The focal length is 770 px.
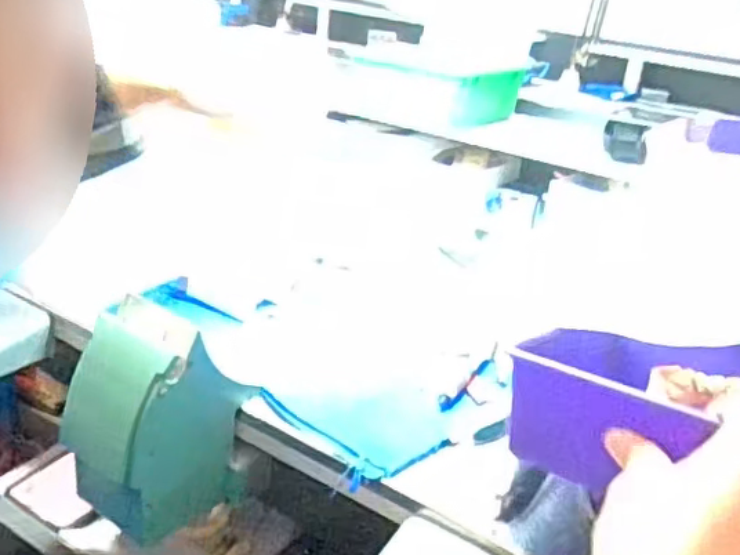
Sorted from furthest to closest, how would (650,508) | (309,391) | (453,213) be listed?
(453,213) → (309,391) → (650,508)

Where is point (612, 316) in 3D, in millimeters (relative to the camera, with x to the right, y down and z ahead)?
(198, 32, 630)

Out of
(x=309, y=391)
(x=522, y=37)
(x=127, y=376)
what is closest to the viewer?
(x=127, y=376)

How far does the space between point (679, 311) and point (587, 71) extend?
1.80 meters

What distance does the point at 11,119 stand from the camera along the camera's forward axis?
1.081ft

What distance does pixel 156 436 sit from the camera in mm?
475

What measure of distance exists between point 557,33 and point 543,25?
0.167 feet

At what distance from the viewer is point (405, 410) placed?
547mm

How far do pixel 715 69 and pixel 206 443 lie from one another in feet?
6.52

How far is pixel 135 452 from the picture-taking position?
0.47 m

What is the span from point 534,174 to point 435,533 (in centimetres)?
60.2

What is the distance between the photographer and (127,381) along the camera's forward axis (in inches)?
18.57

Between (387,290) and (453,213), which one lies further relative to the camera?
(453,213)

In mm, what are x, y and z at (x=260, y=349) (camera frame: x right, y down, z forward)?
(-87, 58, 611)

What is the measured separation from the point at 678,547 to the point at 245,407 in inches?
12.39

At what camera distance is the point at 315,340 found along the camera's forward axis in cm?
63.1

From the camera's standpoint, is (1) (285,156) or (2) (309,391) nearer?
(2) (309,391)

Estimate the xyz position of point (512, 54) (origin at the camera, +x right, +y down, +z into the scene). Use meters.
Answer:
(0.443, -0.692, 2.389)

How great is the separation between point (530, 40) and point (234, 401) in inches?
81.09

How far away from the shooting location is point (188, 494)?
51.2 cm

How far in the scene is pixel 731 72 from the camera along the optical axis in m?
2.04

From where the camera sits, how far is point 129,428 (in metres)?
0.46

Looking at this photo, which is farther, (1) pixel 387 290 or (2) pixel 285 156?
(2) pixel 285 156
